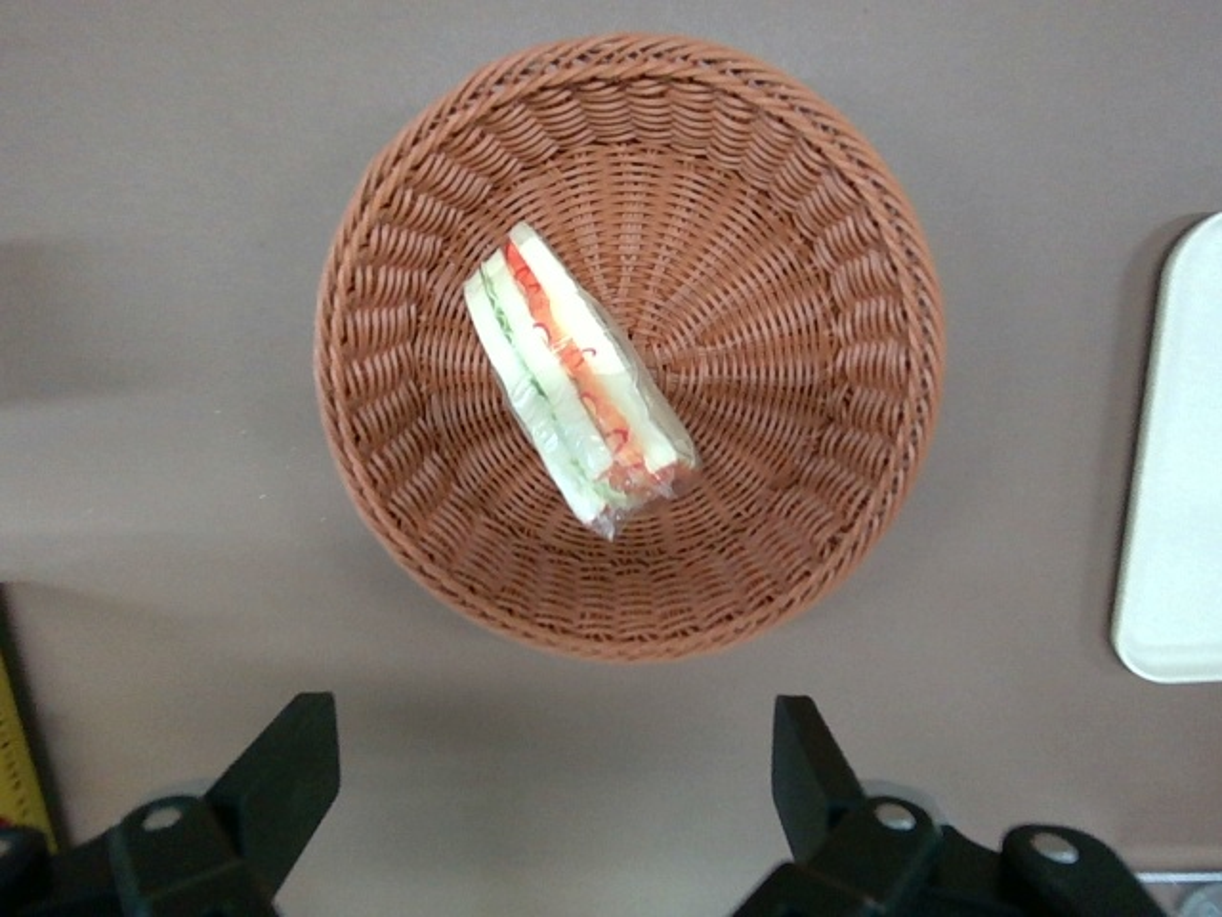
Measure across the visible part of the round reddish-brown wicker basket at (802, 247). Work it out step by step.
True size ≈ 28.8 cm
Edges: (316, 347), (942, 347)
Size in the image = 942 − 316 = 626 px
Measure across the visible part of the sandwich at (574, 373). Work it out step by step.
True size ≈ 5.5 cm
Edges: (515, 413), (625, 341)
Size in the image = √((625 − 515)² + (413 − 341)²) = 131 px
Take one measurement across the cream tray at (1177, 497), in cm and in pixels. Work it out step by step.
True size ≈ 24.4 cm
Edges: (1165, 260), (1165, 682)
Size in the image = 682 − 260 = 422 px
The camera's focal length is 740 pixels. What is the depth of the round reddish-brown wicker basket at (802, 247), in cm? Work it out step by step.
Distance from the camera = focal length × true size / size in the image = 740 × 28.8 / 626 = 34.0 cm
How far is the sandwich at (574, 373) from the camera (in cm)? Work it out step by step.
Distance from the camera = focal length × true size / size in the image = 740 × 5.5 / 131 = 31.1 cm
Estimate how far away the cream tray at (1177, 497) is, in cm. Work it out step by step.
Distance from the camera = focal length × true size / size in the image = 740 × 24.4 / 422 = 42.8 cm
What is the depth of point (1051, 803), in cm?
47.2
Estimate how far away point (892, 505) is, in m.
0.358
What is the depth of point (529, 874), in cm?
49.7
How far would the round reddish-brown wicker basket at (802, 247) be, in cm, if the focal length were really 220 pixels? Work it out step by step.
Distance from the camera = focal length × true size / size in the image = 220 × 28.8 / 626 = 10.1 cm
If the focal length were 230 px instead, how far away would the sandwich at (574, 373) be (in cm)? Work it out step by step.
Distance from the camera = focal length × true size / size in the image = 230 × 5.5 / 131 = 9.7 cm
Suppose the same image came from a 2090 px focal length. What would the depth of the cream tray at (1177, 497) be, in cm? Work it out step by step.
Distance from the camera = focal length × true size / size in the image = 2090 × 24.4 / 422 = 120.8 cm
